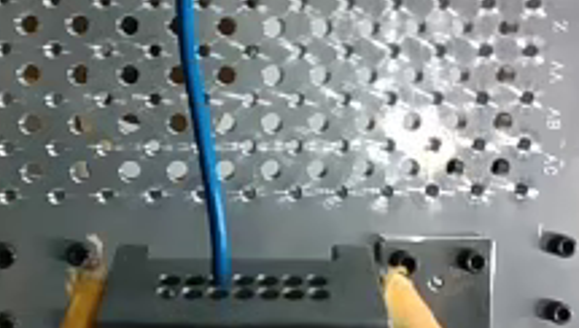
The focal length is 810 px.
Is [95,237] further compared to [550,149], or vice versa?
[550,149]

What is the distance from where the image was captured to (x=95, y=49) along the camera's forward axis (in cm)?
32.6

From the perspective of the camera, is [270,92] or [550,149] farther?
[550,149]

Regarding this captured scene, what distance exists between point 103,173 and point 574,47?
20.8 centimetres

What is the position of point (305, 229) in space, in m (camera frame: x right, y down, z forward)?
(0.007, 0.028, 0.350)

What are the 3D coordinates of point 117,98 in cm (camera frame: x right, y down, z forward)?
(-7.1, -2.7, 33.0)

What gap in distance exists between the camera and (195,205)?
34.0 centimetres

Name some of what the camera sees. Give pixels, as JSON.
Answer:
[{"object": "blue cable", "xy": [200, 87]}, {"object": "grey connector", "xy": [235, 299]}]

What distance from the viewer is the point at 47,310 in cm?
33.4

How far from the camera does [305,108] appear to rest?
0.343 metres

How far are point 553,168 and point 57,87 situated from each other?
0.707 feet

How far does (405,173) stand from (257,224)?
0.068 metres

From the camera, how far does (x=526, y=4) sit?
355 millimetres

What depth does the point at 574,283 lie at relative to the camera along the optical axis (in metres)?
0.374

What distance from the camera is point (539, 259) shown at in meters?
0.370

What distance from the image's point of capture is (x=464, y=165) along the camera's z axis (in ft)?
1.177
